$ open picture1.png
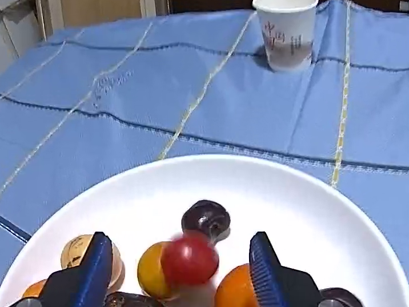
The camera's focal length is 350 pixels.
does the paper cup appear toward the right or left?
right
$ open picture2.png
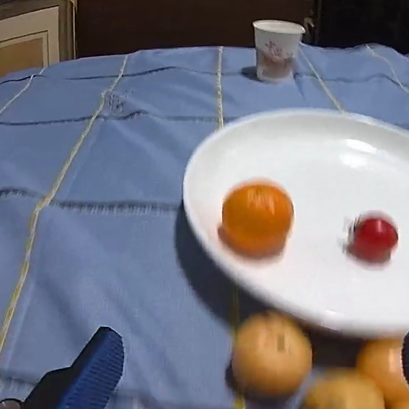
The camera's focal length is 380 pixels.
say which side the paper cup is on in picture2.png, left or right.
right
